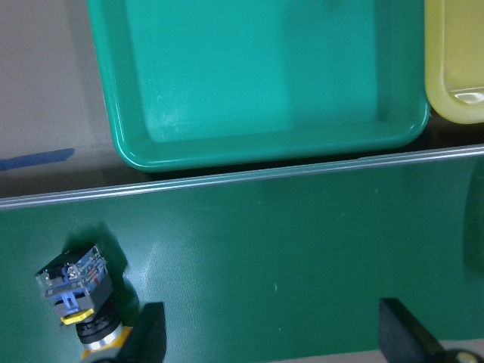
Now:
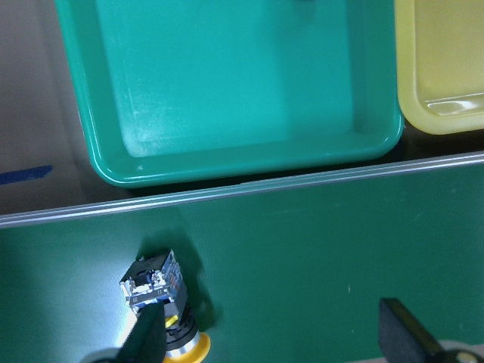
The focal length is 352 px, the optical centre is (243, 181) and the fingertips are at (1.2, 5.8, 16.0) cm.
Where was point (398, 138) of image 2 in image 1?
[423, 127]
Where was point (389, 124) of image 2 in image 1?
[415, 112]
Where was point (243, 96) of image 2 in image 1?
[267, 83]
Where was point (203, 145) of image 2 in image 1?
[225, 131]
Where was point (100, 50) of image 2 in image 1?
[126, 32]
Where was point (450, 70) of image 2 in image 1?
[477, 60]
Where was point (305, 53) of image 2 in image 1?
[330, 40]
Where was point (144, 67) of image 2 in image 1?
[168, 51]
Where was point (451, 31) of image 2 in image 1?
[481, 21]
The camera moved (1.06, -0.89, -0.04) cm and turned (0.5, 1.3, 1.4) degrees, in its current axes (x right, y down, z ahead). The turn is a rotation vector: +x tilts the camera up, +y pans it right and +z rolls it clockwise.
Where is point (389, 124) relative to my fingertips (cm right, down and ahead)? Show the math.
Match in image 1: (415, 112)
Lens distortion: small
Corrected for the turn = (415, 112) rotated by (-0.5, -1.3, -1.4) degrees = (403, 112)
Disparity in x = 403 − 389 = 14 px
Pixels from centre = 403 − 243 = 160 px
Depth = (focal length × move right − pixels from centre × move ahead) / disparity = (352 × 1.06 − 160 × (-0.04)) / 14 = (373.12 − (-6.4)) / 14 = 379.52 / 14 = 27.1 cm
Right of the camera = (x − centre x) × depth / focal length = (389 − 243) × 27.1 / 352 = 11.2 cm
Down from the camera = (y − centre y) × depth / focal length = (124 − 181) × 27.1 / 352 = -4.4 cm
From the fingertips = (right, down, depth) − fingertips = (11.2, -4.4, 27.1) − (1.2, 5.8, 16.0) = (10.0, -10.2, 11.1) cm
Would closing now pinch that exact spot? no
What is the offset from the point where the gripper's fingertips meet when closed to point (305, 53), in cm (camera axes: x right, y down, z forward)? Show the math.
Match in image 1: (330, 40)
Lens distortion: small
Corrected for the turn = (330, 40) rotated by (-0.5, -1.3, -1.4) degrees = (318, 42)
Disparity in x = 318 − 305 = 13 px
Pixels from centre = 318 − 243 = 75 px
Depth = (focal length × move right − pixels from centre × move ahead) / disparity = (352 × 1.06 − 75 × (-0.04)) / 13 = (373.12 − (-3)) / 13 = 376.12 / 13 = 28.9 cm
Right of the camera = (x − centre x) × depth / focal length = (305 − 243) × 28.9 / 352 = 5.1 cm
Down from the camera = (y − centre y) × depth / focal length = (53 − 181) × 28.9 / 352 = -10.5 cm
From the fingertips = (right, down, depth) − fingertips = (5.1, -10.5, 28.9) − (1.2, 5.8, 16.0) = (3.9, -16.3, 12.9) cm
Would closing now pinch that exact spot? no
